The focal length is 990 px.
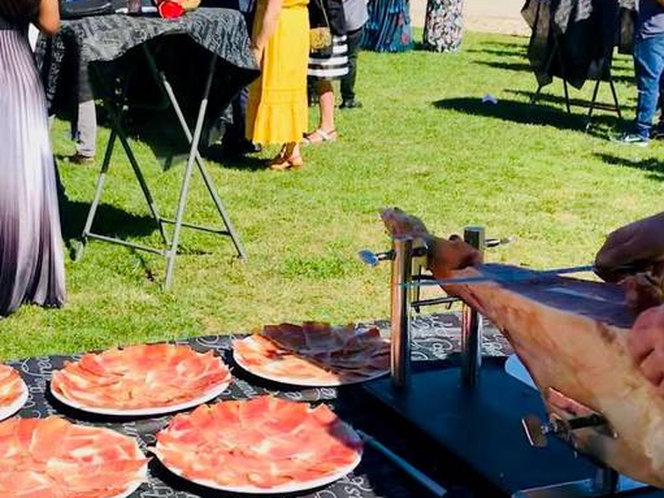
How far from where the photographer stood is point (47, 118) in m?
4.61

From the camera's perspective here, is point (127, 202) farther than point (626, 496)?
Yes

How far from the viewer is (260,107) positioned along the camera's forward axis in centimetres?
733

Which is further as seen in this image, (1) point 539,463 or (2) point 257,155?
(2) point 257,155

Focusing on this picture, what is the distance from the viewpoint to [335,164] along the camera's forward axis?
7.93 meters

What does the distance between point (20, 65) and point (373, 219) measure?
2.86m

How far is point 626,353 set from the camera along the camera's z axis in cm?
147

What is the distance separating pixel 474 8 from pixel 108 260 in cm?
1343

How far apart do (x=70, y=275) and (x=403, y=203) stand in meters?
2.50

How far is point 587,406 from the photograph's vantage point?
158 cm

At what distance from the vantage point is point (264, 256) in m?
5.85

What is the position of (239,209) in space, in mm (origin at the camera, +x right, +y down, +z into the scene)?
(-629, -266, 6732)

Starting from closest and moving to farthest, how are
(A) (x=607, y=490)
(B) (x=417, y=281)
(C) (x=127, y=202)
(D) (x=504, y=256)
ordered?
(A) (x=607, y=490)
(B) (x=417, y=281)
(D) (x=504, y=256)
(C) (x=127, y=202)

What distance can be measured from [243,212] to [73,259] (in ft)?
4.57

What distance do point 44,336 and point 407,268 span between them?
2998 millimetres

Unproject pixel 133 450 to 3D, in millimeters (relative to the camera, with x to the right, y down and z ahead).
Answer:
(-382, 386, 1903)

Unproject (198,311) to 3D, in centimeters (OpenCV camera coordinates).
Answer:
(-68, 32, 502)

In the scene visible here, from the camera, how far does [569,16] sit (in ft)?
30.9

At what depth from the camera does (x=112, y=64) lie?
5.24 meters

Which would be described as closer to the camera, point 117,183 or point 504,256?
point 504,256

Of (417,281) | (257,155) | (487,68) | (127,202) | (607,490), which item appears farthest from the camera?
(487,68)

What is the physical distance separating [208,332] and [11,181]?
117 centimetres

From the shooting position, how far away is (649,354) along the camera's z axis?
4.71 feet
